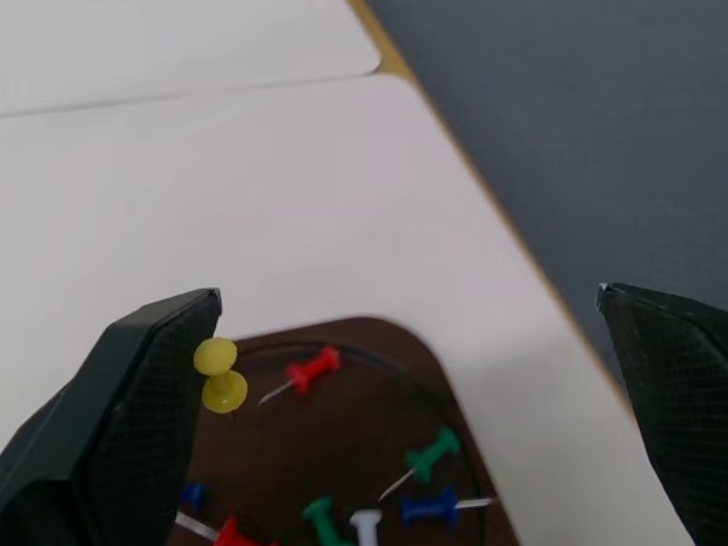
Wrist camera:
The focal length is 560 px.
[request] the depth at the point at <649, 333>? A rough figure will do. Write numbers in words.
[reply] Eighty-eight millimetres.
[request] How far back from the lens is the point at <663, 405>? A rough figure will do. Write numbers in words.
[reply] Eighty-four millimetres.
[request] what is distance of the point at <155, 457> to the camera
A rough figure will do. Write numbers in words.
[reply] Seventy-two millimetres.
[request] Which is at a greater distance from the camera, the point at <142, 403> or the point at <370, 50>?
[reply] The point at <370, 50>.
